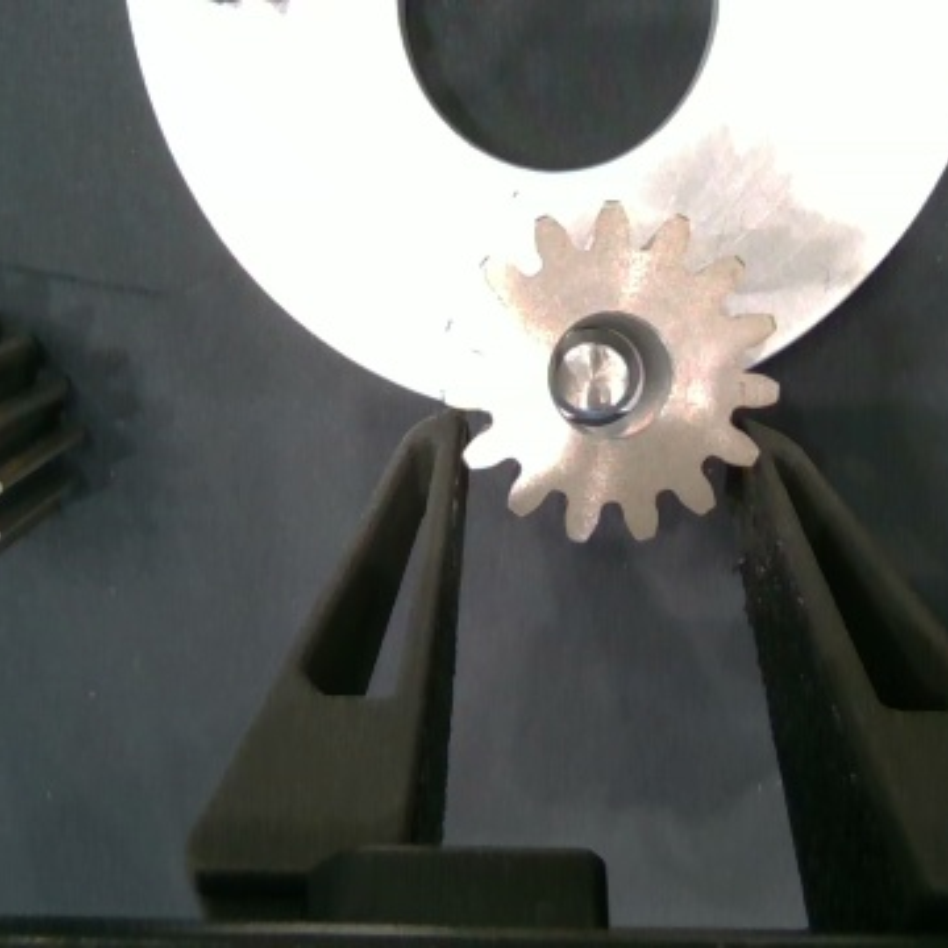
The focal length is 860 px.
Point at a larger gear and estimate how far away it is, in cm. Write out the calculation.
Pixel: (620, 383)
Edges: (491, 360), (779, 393)
Size in pixels = √((779 − 491)² + (393 − 360)²) = 290 px
Actual size ≈ 3.7 cm
Distance from the camera = focal length × actual size / size in pixels = 860 × 3.7 / 290 = 11.0 cm
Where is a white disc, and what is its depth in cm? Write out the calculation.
Pixel: (362, 209)
Edges: (198, 200), (922, 200)
Size in pixels = 922 − 198 = 724 px
Actual size ≈ 12.3 cm
Distance from the camera = focal length × actual size / size in pixels = 860 × 12.3 / 724 = 14.6 cm
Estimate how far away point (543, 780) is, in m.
0.202
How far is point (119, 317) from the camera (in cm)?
16.2
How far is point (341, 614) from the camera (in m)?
0.086
